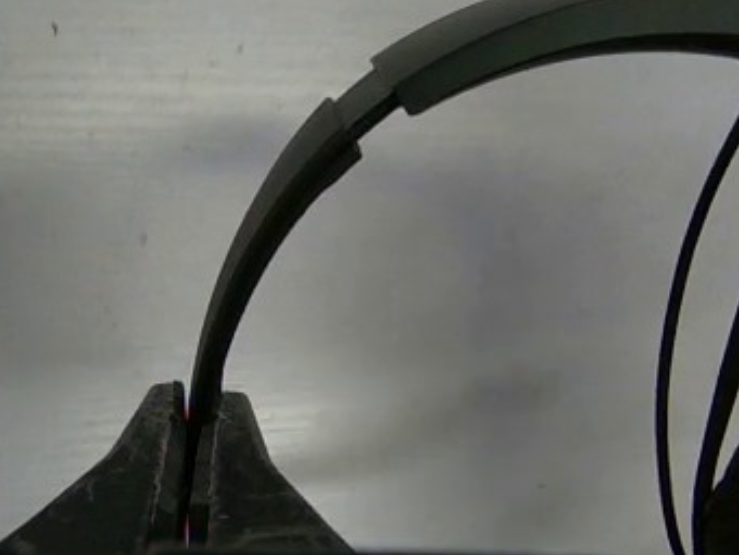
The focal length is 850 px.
How far from the camera would you say the thin headband seen at 534,22 is? I need it in mm. Roughly is fine. Leave out the unit. Answer: 108
How far from the camera would you say point 74,378 is? I need it in mm. Roughly is fine. Leave out the unit. Answer: 229
How far from the camera would you say point 545,40 is? I need it in mm. Roughly is fine. Leave out the unit. Answer: 109
How far from the camera would you say point 618,543 is? I need it in mm. Roughly is fine. Leave out the unit. Answer: 301
How far from the camera would you say point 590,324 is? I need it in mm. Roughly is fine. Leave out the unit. Answer: 286
